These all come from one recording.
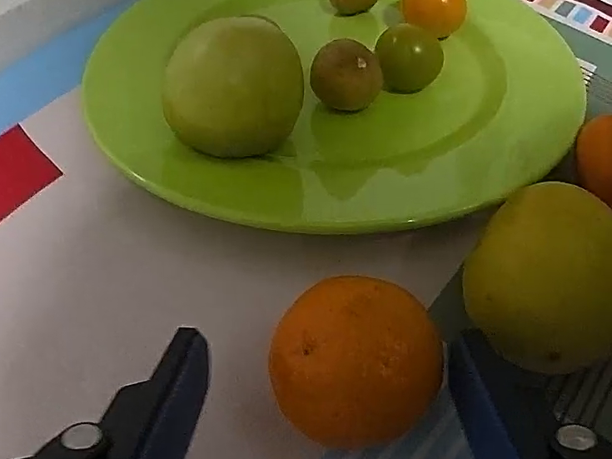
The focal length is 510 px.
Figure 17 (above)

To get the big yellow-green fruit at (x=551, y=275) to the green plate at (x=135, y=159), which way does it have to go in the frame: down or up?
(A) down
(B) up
B

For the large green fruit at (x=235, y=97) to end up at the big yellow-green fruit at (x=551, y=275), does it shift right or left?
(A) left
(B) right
B

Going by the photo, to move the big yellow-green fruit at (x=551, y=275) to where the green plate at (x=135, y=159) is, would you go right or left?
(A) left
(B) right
A

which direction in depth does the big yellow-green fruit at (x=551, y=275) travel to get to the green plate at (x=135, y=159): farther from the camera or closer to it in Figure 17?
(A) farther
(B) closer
A

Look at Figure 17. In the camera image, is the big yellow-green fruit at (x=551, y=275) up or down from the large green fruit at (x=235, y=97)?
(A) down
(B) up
A

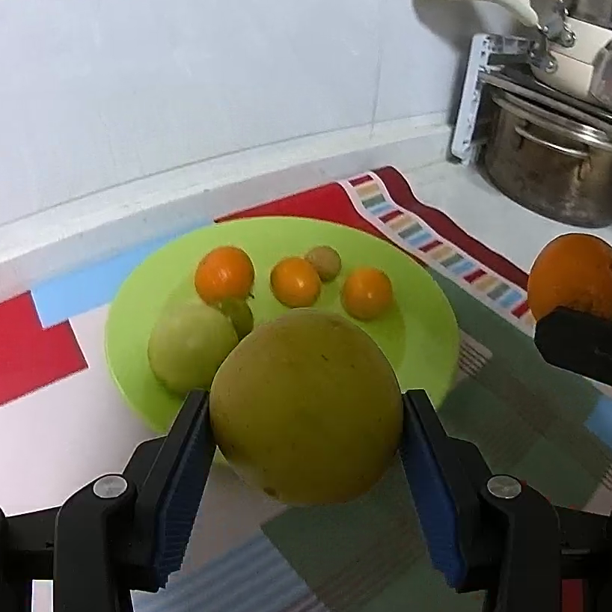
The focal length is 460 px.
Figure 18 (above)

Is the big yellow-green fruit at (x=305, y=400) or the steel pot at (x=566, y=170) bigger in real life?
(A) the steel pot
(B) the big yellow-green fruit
A

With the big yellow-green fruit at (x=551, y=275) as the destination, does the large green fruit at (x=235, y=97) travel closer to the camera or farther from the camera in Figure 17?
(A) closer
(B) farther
A

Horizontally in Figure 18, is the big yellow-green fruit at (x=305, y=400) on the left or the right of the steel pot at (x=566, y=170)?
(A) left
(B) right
A

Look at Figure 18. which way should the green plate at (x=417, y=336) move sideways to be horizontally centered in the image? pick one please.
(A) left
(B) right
A

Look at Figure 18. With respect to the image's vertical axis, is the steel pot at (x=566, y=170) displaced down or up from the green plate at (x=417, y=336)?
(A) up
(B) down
A

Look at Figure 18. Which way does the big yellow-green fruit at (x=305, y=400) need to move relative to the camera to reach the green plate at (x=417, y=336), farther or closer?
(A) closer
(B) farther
B

